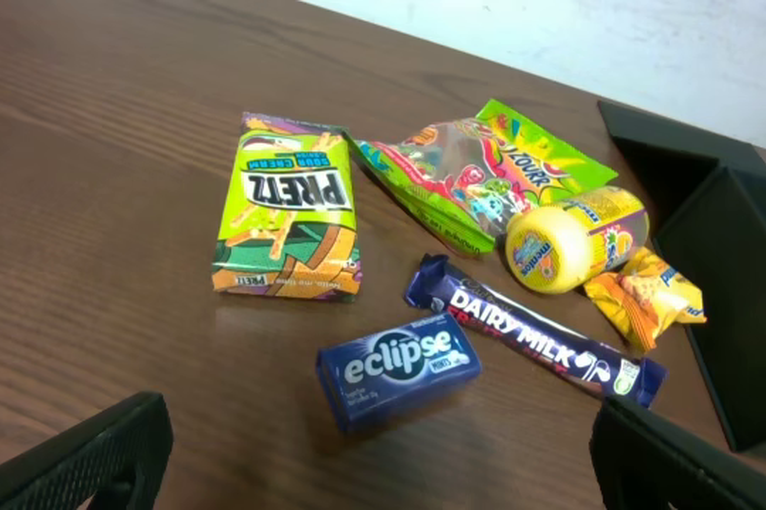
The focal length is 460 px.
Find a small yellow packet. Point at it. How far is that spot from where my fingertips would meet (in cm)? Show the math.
Where the fingertips would meet: at (373, 418), depth ≈ 9.5 cm
Small yellow packet: at (647, 298), depth ≈ 27.5 cm
Forward = object depth - fingertip depth = 27.5 - 9.5 = 18.0 cm
Right of the fingertips ≈ 16.3 cm
Down from the fingertips ≈ -0.8 cm
Straight-line distance = √(forward² + right² + down²) = √(18.0² + 16.3² + (-0.8)²) = 24.3 cm
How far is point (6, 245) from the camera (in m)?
0.249
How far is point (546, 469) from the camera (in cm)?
22.9
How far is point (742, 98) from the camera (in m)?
0.558
